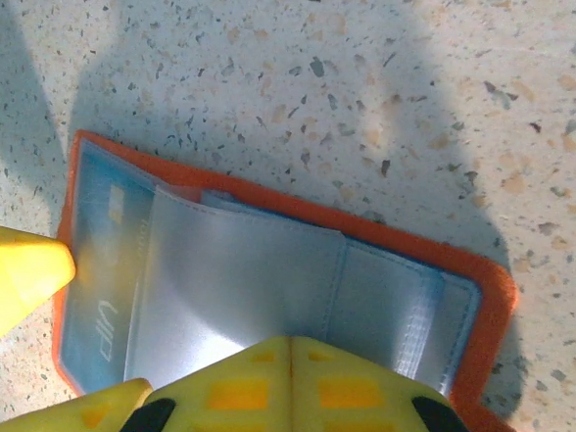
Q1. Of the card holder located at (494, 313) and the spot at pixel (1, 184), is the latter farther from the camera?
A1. Yes

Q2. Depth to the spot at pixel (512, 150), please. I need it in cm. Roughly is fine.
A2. About 7cm

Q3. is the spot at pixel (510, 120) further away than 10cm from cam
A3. No

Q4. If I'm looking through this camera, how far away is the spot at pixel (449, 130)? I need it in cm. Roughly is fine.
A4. About 8cm

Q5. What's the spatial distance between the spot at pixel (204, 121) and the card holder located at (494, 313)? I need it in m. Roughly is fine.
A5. About 0.09m

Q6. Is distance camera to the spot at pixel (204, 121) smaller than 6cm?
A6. No

